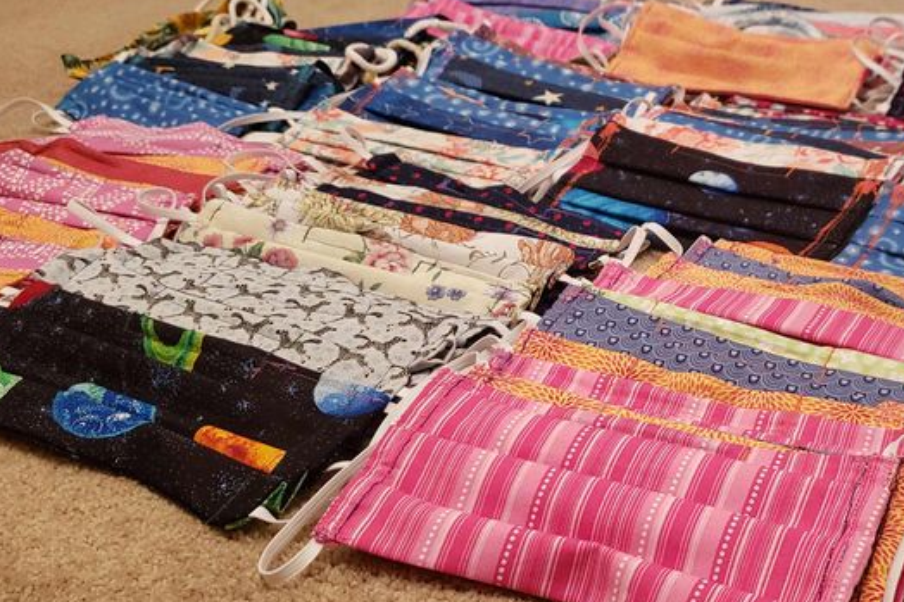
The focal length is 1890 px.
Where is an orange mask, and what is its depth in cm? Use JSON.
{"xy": [735, 61], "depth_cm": 143.4}
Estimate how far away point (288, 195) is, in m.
1.19
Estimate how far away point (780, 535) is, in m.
0.86
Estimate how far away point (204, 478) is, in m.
0.95
